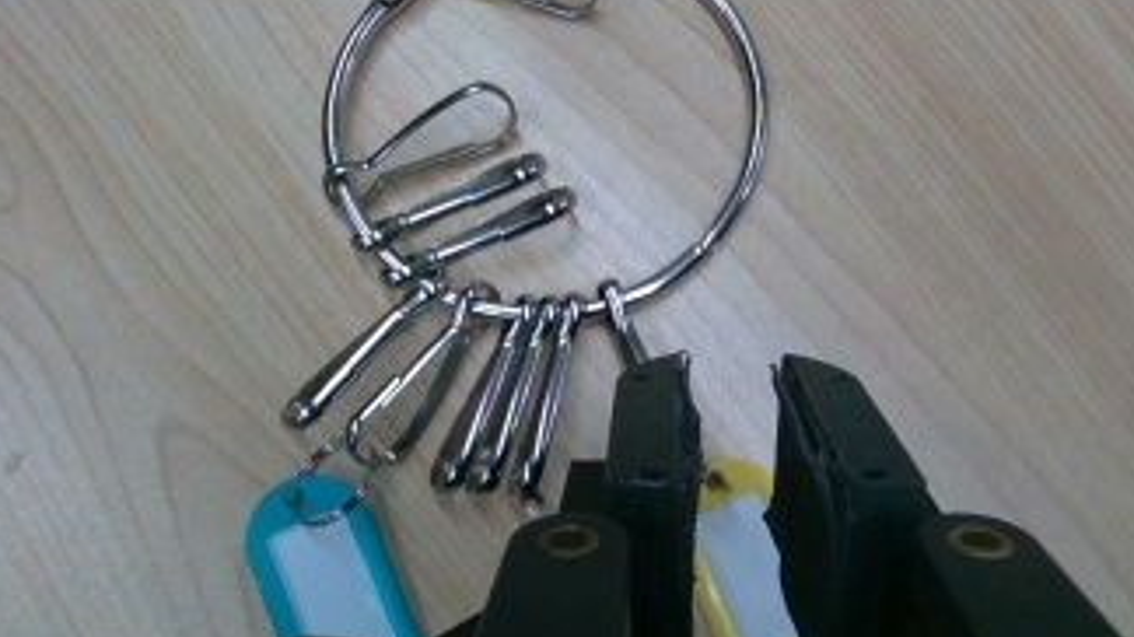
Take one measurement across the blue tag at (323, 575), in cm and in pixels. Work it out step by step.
Real size ≈ 2.2 cm
Opposite edges: (264, 598), (388, 551)
Size in pixels = sqrt((388 - 264)^2 + (598 - 551)^2) = 133 px
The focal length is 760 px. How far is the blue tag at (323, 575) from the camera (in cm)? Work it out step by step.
Distance = focal length * real size / size in pixels = 760 * 2.2 / 133 = 12.6 cm
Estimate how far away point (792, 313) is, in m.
0.149
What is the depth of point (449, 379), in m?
0.142
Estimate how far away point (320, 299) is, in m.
0.143
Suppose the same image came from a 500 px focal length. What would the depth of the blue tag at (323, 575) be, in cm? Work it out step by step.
Distance = focal length * real size / size in pixels = 500 * 2.2 / 133 = 8.3 cm
